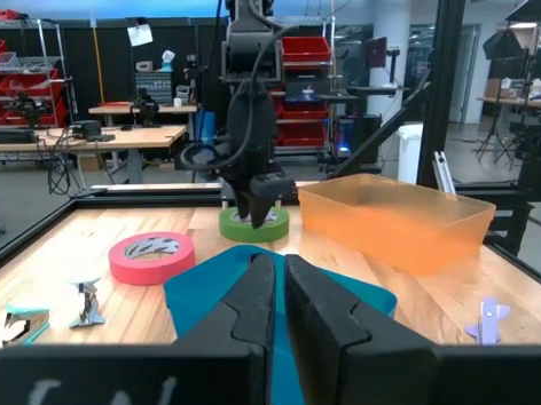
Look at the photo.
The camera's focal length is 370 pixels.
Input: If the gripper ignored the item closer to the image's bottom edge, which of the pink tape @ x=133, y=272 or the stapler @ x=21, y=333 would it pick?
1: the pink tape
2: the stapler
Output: 1
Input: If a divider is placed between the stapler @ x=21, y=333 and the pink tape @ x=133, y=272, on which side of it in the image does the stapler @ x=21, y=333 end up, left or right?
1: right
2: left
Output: 2
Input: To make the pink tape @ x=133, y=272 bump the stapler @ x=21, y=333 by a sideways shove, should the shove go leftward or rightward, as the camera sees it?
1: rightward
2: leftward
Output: 2
